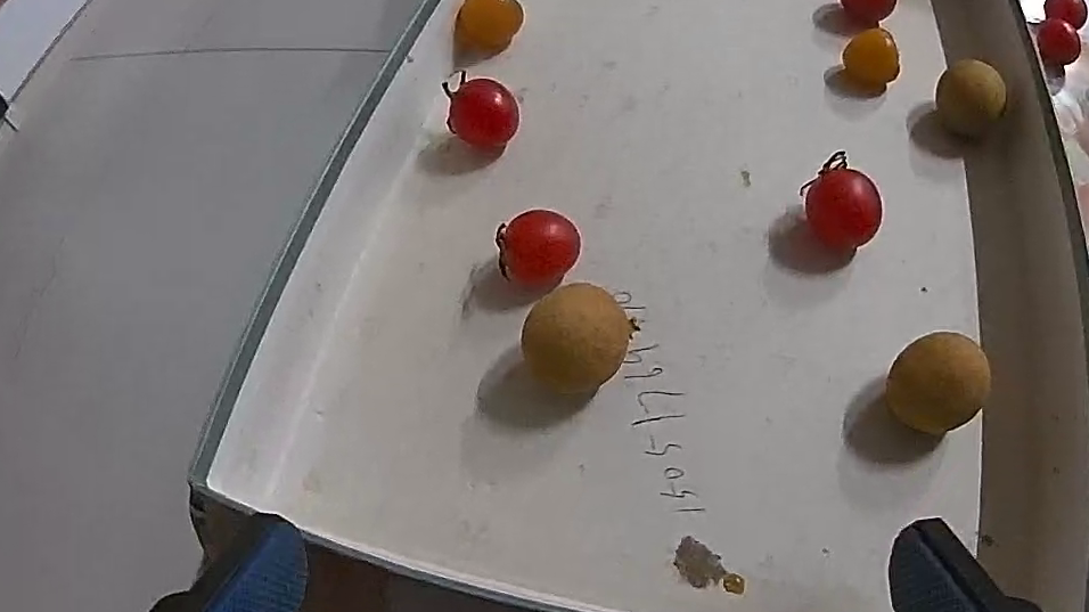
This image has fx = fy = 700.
**Question:** Suppose the brown-yellow fruit @ (576, 334) and the tan round fruit @ (969, 97) swapped positions. From the camera's view, which side of the tan round fruit @ (969, 97) would the brown-yellow fruit @ (576, 334) sit on, left or right?
**Answer:** right

**Question:** Coming at the tomato @ (843, 205) from the same side as the brown-yellow fruit @ (576, 334): is that the right or left in the camera image?
**Answer:** left

**Question:** Should a rope on the white tray @ (381, 416) be pulled leftwards to centre it in the frame?
**Answer:** no

**Question:** To move the tomato @ (843, 205) toward the middle of the image, do I slide it left or right?
**Answer:** left

